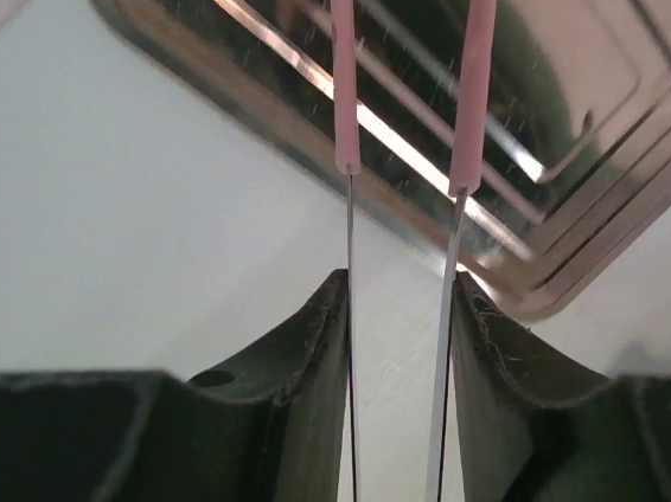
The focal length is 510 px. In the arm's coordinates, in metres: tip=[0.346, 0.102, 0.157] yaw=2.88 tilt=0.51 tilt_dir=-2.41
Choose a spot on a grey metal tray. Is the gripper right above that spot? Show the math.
Grey metal tray: pixel (618, 52)
Going straight down, the gripper lands at: (327, 135)
Gap right in the image ≈ 0.175 m
Gap up in the image ≈ 0.037 m
Image right, in the arm's axes = (cos(yaw), sin(yaw)) = (cos(2.88), sin(2.88)) = (-0.966, 0.259)
Image up, in the arm's axes = (-sin(yaw), cos(yaw)) = (-0.259, -0.966)
Move = gap right * image right + gap up * image up = 0.175 * (-0.966, 0.259) + 0.037 * (-0.259, -0.966) = (-0.179, 0.010) m
Goal = tip + move = (0.346, 0.102) + (-0.179, 0.010) = (0.167, 0.112) m
Length of the move = sqrt((-0.179)^2 + 0.010^2) = 0.179 m
Lined up (within 0.02 m)? 0.179 >= 0.02, so no
